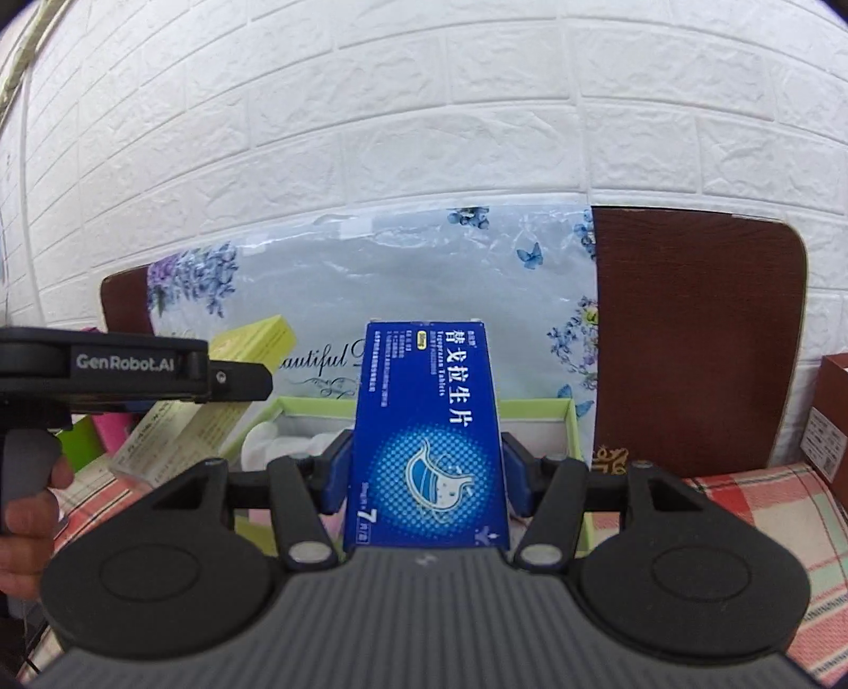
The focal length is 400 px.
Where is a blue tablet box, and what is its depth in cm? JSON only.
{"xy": [425, 484], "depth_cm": 10.9}
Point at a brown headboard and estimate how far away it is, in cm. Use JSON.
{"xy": [702, 295], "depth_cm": 25.2}
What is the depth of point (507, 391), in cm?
31.9
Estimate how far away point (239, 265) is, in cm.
34.3
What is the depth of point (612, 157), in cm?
25.6
